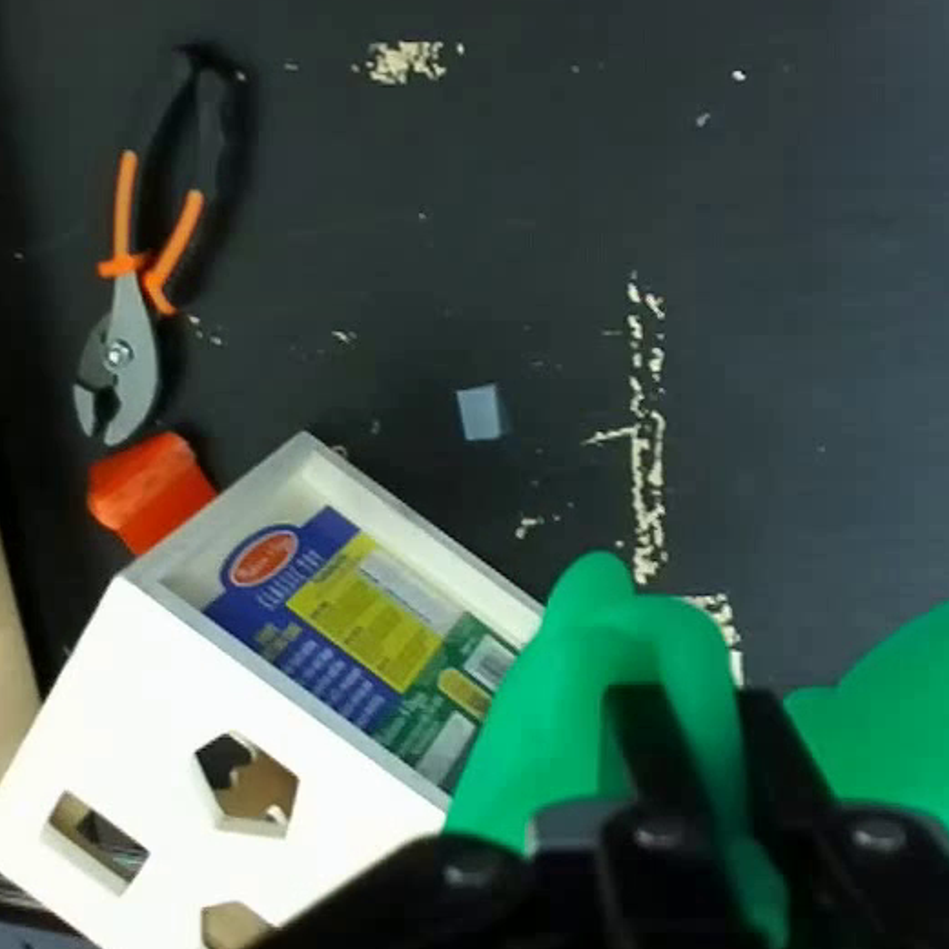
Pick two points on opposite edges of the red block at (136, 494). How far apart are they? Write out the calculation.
Real span ≈ 4.9 cm
Endpoints: (99, 523), (193, 452)
Span in the image = √((193 − 99)² + (523 − 452)²) = 118 px
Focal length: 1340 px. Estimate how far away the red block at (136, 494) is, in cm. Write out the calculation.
Distance = focal length × real span / span in the image = 1340 × 4.9 / 118 = 55.6 cm
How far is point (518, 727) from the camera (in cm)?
18.3
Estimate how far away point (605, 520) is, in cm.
51.0
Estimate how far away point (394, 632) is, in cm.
47.7
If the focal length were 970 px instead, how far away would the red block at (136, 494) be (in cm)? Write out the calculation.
Distance = focal length × real span / span in the image = 970 × 4.9 / 118 = 40.3 cm
